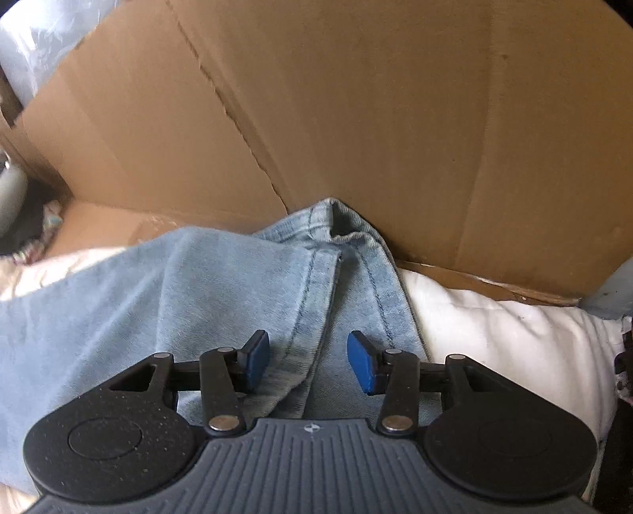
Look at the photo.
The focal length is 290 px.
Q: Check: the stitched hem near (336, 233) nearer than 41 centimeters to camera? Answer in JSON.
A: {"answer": true}
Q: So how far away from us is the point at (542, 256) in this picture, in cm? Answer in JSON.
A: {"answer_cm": 12.5}
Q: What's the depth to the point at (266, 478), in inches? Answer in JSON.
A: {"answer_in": 1.6}
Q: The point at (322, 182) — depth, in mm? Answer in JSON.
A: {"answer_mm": 162}
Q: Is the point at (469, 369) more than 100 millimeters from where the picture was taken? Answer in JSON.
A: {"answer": false}
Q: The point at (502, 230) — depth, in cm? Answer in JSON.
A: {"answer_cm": 12.8}
